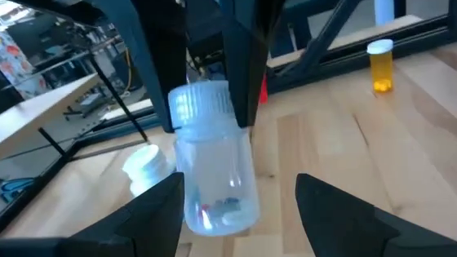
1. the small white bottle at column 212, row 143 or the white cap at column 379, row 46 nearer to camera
small white bottle
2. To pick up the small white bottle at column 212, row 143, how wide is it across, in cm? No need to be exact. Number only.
3
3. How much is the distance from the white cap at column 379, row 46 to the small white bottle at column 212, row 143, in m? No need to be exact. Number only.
0.31
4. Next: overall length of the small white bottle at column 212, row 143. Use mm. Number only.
64
